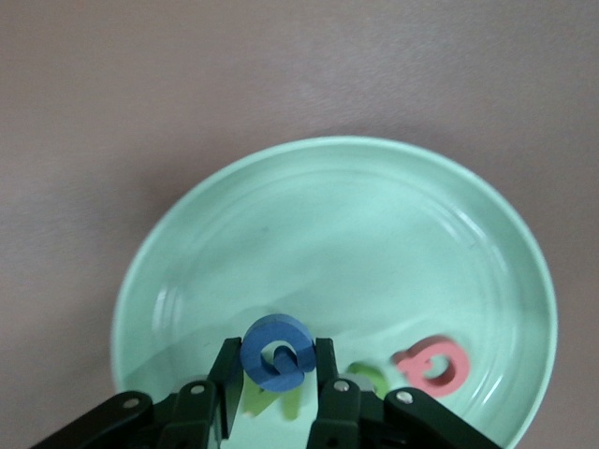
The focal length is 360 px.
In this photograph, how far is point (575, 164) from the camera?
172 millimetres

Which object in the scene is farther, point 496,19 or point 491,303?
point 491,303

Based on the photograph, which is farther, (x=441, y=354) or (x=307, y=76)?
(x=441, y=354)

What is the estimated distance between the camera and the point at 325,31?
15.5 centimetres

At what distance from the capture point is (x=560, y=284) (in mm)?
186

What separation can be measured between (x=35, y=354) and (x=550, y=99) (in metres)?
0.281

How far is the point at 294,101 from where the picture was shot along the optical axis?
0.161 meters

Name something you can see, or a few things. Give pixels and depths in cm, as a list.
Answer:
- blue letter (276,354): 15.1 cm

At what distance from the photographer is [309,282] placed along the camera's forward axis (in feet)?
0.581

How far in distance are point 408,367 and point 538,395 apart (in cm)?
6.0

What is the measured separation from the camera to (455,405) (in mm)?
191

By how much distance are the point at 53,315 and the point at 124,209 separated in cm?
6.8

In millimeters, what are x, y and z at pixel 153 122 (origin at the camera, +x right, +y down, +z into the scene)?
(-66, -46, 161)

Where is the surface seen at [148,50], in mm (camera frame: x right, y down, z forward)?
(-66, -76, 154)

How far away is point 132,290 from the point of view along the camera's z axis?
15.1cm

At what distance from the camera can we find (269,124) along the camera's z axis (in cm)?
16.3

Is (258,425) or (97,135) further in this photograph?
(258,425)

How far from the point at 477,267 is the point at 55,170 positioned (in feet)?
0.666
